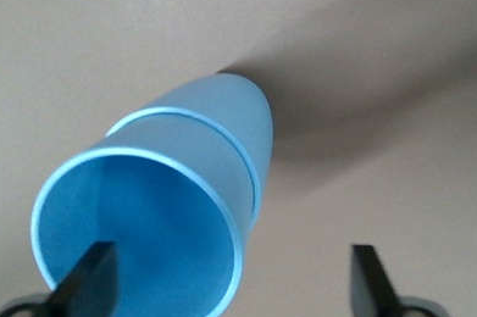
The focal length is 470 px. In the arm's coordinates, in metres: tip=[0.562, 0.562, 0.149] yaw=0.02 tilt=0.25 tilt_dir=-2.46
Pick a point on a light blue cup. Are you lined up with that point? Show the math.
Light blue cup: pixel (170, 187)
Going straight down, the gripper lands at: (239, 259)
Offset right in the image ≈ -0.058 m
Offset up in the image ≈ -0.015 m (measured parallel to the ground, though from here the point appears above the landing spot)
Image right, in the arm's axes = (cos(yaw), sin(yaw)) = (cos(0.02), sin(0.02)) = (1.000, 0.020)
Image up, in the arm's axes = (-sin(yaw), cos(yaw)) = (-0.020, 1.000)
Move = offset right · image right + offset up · image up = -0.058 · (1.000, 0.020) + (-0.015) · (-0.020, 1.000) = (-0.058, -0.016) m
New position = tip + move = (0.562, 0.562) + (-0.058, -0.016) = (0.504, 0.546) m
Length of the move = √((-0.058)² + (-0.016)²) = 0.060 m
Lined up (within 0.02 m)? 0.060 ≥ 0.02, so no
